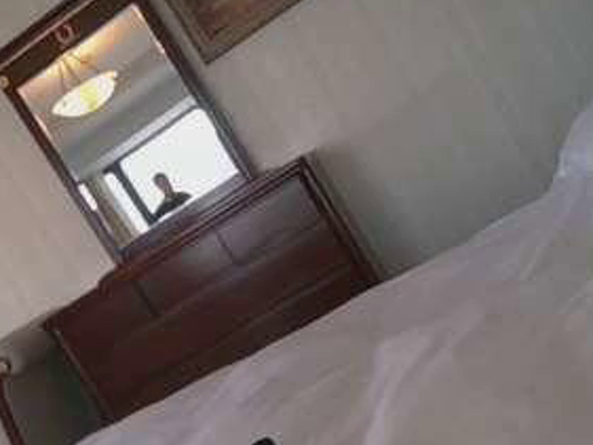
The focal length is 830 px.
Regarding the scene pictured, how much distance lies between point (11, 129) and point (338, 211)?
147.6 centimetres

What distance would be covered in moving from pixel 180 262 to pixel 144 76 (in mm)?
835

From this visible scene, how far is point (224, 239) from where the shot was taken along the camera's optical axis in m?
2.95

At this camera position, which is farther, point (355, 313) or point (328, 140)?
point (328, 140)

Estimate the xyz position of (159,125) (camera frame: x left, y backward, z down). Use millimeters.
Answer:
(555, -3366, -385)

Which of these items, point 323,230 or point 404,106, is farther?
point 404,106

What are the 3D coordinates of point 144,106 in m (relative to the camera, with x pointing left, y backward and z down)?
(0.613, -3.363, -0.460)

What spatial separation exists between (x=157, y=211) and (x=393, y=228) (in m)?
0.96

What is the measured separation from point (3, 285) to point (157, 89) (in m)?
1.09

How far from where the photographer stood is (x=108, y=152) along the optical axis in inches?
133.63

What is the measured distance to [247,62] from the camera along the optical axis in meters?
3.34

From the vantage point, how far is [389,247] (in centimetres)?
336.4

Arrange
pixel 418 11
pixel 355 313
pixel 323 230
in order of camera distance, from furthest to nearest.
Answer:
pixel 418 11 > pixel 323 230 > pixel 355 313

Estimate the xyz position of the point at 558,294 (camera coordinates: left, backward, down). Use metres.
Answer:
(-0.238, -0.770, 0.067)

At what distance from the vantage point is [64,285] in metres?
3.50

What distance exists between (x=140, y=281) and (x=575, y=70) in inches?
70.58

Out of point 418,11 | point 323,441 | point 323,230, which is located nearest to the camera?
point 323,441

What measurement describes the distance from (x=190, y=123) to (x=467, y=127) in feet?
3.54

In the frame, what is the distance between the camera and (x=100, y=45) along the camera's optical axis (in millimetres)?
3341

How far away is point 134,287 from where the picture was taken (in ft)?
9.82

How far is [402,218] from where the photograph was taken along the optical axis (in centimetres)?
334.8

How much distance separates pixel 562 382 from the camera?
58.5 cm

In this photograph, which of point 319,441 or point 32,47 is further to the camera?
point 32,47
